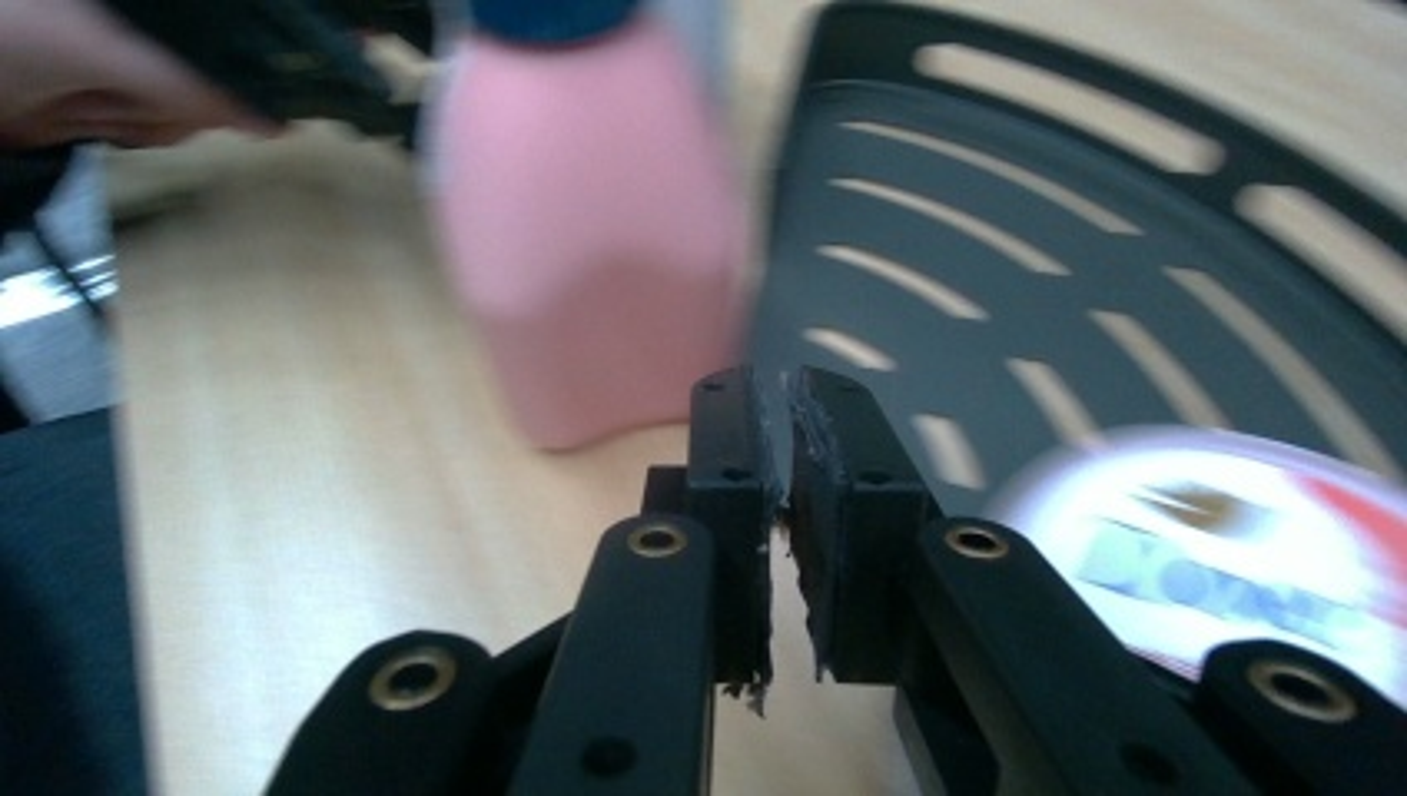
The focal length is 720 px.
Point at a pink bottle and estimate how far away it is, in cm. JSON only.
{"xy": [589, 200], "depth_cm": 14.4}
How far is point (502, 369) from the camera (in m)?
0.18
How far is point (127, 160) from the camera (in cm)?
28.4
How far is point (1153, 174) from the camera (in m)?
0.28
